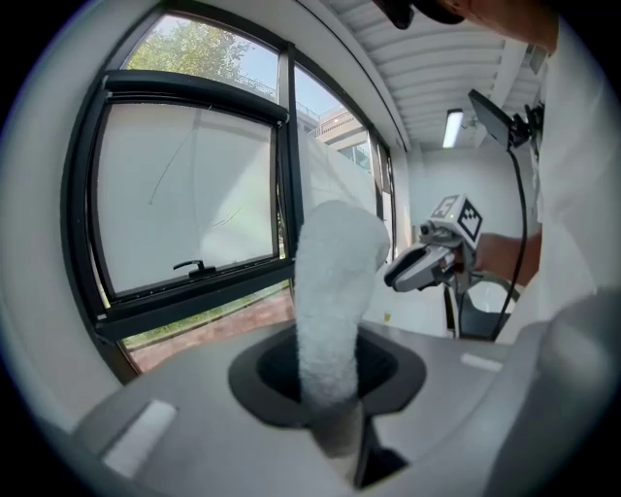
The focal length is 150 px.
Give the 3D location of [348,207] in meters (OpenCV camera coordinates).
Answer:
(0.023, -0.026, 0.096)

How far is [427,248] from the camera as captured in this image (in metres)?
0.213

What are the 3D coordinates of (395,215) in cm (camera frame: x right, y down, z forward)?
(153.2, -58.7, 257.8)

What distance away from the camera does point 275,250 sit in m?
0.788

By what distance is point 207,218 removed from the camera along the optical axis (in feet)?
1.686

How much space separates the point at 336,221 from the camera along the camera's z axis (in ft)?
0.295

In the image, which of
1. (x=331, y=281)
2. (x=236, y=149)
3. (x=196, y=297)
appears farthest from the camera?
(x=236, y=149)

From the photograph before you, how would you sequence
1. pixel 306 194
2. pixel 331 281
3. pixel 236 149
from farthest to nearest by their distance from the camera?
1. pixel 306 194
2. pixel 236 149
3. pixel 331 281

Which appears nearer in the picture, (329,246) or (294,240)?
(329,246)

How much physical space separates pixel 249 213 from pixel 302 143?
561 mm

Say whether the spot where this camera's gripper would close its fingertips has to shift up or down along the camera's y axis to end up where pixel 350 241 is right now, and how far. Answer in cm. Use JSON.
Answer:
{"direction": "up", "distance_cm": 5.6}

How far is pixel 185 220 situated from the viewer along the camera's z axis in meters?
0.450

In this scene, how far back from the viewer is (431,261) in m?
0.179

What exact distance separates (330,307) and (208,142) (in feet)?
2.476

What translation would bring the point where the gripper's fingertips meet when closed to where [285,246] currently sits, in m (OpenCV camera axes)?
(-0.156, -0.051, 0.621)

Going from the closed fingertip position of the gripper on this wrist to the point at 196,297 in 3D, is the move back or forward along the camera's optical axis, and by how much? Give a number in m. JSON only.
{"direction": "forward", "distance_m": 0.287}

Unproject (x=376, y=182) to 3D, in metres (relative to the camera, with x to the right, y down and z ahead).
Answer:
(0.875, -0.904, 1.901)

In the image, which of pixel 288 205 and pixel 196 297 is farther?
pixel 288 205

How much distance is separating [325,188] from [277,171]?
43.1 cm

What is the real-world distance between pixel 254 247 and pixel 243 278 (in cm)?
20.7

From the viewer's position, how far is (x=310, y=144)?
0.874 m

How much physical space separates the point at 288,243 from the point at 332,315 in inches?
26.15

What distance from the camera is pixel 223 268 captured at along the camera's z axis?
1.863 feet

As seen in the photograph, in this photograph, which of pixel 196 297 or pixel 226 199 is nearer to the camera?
pixel 196 297

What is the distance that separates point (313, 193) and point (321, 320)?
3.092 ft

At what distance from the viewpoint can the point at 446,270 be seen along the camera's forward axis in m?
0.169

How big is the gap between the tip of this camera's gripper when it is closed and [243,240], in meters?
0.647
